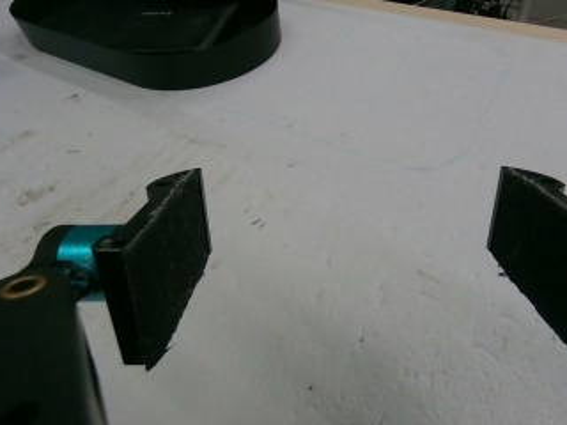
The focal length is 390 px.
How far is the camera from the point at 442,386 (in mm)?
139

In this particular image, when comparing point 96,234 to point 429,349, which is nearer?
point 96,234

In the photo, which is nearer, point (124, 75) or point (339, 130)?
point (339, 130)

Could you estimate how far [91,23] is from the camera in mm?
424

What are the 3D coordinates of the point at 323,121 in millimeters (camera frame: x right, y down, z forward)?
(28, -62, 260)

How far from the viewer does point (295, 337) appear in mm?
161

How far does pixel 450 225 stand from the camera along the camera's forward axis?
0.187m

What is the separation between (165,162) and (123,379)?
13.6cm

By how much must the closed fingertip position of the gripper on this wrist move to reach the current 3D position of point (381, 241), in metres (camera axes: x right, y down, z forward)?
(0.030, 0.008, 0.076)

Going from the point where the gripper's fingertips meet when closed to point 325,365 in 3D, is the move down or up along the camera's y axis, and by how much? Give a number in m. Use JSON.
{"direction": "down", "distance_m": 0.054}

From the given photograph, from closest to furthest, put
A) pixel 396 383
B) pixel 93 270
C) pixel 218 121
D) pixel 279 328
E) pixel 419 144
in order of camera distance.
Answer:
pixel 93 270, pixel 396 383, pixel 279 328, pixel 419 144, pixel 218 121

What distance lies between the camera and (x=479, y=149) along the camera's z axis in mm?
221

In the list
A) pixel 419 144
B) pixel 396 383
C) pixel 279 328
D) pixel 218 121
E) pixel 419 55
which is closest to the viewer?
pixel 396 383

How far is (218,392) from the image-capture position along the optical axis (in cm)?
15.1

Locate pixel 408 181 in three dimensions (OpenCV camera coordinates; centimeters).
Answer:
(7.1, -1.7, 21.2)

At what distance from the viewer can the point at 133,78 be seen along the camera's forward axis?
320 millimetres

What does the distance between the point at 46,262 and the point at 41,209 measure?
0.593 feet

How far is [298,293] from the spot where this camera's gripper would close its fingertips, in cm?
7.1

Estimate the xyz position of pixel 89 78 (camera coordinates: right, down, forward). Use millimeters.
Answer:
(-164, -114, 343)

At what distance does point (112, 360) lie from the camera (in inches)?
6.58

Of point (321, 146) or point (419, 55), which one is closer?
point (321, 146)

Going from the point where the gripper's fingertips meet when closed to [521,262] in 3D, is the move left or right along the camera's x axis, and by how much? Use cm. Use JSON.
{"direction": "right", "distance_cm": 4.0}

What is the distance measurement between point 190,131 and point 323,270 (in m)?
0.147

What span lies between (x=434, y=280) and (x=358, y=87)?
0.169 m

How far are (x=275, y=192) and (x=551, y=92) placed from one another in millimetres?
205

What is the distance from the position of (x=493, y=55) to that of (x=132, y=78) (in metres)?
0.289

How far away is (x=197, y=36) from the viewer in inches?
13.18
